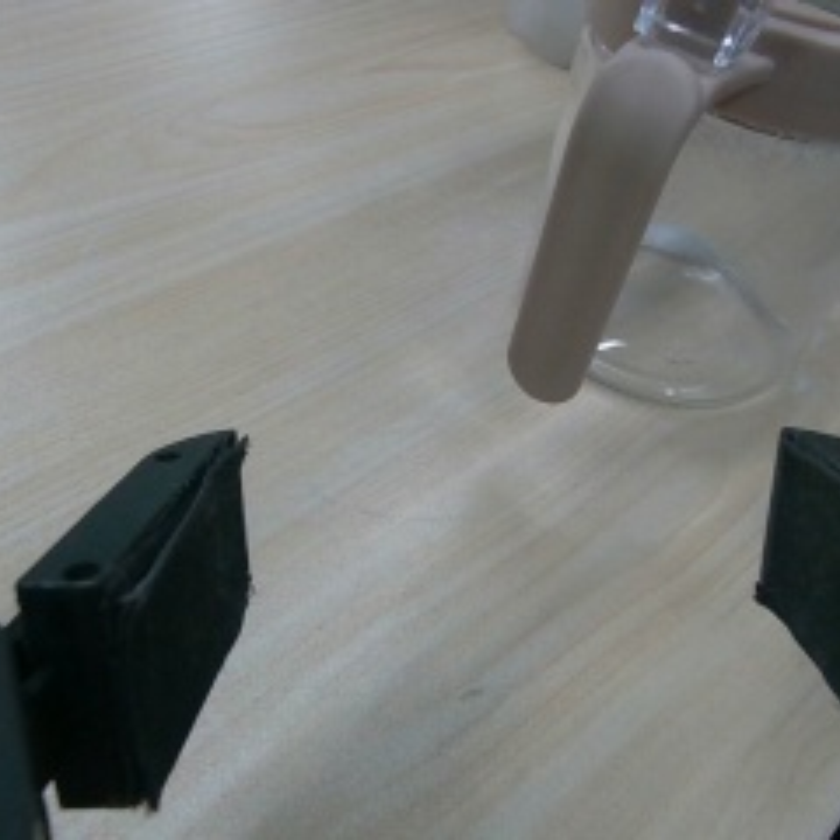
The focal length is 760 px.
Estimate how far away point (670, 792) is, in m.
0.134
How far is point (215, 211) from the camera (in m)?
0.226
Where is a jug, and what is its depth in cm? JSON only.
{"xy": [712, 208], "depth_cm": 15.4}
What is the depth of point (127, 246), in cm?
21.1
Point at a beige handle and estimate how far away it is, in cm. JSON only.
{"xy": [645, 96], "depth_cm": 11.9}
